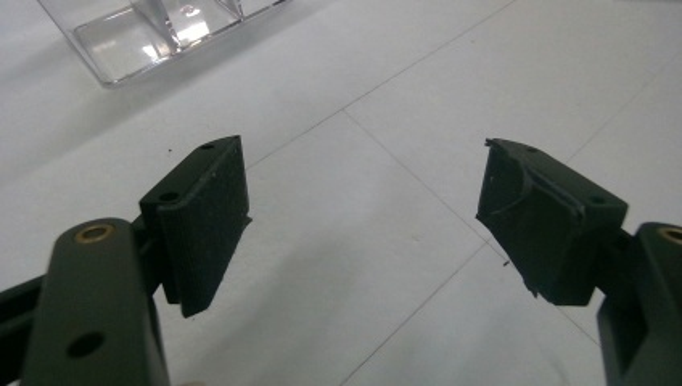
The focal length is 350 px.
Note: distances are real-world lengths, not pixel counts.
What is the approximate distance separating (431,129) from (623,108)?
0.103 meters

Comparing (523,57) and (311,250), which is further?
(523,57)

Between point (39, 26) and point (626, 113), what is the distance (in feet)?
1.070

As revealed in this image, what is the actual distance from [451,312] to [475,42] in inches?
6.10

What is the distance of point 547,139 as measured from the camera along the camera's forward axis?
169 millimetres

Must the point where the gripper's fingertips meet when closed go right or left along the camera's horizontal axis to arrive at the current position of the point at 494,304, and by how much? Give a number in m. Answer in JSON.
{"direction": "right", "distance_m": 0.054}

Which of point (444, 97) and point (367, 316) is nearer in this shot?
point (367, 316)

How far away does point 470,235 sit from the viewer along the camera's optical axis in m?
0.145

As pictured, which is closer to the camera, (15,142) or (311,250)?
(311,250)

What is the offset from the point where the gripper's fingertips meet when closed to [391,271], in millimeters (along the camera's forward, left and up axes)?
(30, -15, -35)

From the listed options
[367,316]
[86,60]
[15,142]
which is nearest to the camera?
[367,316]

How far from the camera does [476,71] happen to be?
19.1 centimetres

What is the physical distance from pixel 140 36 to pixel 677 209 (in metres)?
0.284

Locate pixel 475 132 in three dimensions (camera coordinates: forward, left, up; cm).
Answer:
(17.1, -6.6, 3.0)

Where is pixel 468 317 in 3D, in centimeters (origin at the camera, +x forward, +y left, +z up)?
(13.0, -4.8, -4.6)

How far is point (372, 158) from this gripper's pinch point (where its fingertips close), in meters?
0.057

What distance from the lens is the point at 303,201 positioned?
0.496 feet

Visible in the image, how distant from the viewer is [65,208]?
146 millimetres

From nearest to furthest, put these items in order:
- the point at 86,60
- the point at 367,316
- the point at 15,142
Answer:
1. the point at 367,316
2. the point at 15,142
3. the point at 86,60

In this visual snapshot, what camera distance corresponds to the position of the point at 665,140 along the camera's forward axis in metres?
0.170

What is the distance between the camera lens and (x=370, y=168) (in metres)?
0.160

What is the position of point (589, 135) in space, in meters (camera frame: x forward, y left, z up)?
(0.171, -0.122, 0.028)

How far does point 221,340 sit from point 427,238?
0.287ft

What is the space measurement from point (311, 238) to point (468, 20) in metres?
0.168

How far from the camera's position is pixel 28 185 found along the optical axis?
151 millimetres

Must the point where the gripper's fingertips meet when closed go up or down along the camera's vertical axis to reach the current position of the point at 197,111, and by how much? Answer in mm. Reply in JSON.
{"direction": "up", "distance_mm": 36}

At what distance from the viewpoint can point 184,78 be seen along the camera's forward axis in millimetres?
184
